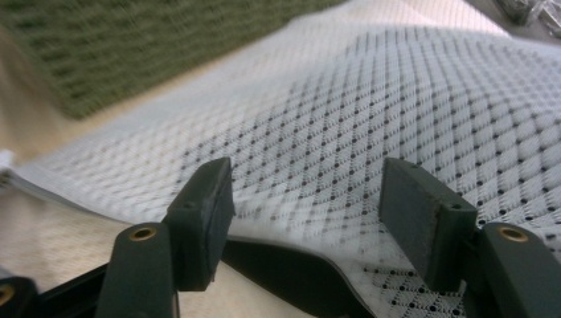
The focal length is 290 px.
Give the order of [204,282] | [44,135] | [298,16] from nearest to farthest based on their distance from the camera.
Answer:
[204,282], [44,135], [298,16]

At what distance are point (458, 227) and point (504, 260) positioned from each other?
0.01m

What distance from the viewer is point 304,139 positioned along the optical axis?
0.600 ft

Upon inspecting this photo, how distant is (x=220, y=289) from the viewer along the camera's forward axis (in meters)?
0.15

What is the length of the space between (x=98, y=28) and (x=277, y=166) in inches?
5.05

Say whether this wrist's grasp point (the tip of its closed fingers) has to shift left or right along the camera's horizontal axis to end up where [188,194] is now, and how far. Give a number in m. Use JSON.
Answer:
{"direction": "left", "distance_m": 0.034}

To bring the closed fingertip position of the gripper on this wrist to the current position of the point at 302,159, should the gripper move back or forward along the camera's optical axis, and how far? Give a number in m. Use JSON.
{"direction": "forward", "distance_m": 0.064}

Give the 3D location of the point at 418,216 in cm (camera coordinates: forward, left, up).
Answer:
(8.0, -3.9, -1.6)

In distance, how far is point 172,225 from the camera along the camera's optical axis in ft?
0.23

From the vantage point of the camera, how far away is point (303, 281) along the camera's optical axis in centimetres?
14.8

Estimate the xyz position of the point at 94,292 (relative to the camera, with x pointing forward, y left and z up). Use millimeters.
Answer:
(64, 42, -30)

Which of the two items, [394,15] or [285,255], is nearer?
[285,255]

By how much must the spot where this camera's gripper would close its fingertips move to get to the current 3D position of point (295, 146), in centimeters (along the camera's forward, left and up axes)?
(7.0, -0.1, 1.4)

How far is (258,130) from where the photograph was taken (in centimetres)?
19.1

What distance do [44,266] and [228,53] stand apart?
0.19 m

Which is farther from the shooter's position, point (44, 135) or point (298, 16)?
point (298, 16)

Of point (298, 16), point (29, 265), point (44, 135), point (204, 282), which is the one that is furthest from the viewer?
point (298, 16)

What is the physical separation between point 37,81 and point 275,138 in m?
0.18

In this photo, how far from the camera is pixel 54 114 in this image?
192 mm

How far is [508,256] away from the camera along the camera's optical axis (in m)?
0.06

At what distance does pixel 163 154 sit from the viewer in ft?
0.59

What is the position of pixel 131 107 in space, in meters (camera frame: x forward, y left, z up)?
(0.202, 0.105, 0.036)

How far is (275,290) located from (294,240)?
27 millimetres

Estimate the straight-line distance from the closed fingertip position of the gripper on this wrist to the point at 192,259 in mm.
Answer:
54

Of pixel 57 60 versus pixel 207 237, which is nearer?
pixel 207 237

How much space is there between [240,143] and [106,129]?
0.292ft

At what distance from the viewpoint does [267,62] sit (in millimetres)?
234
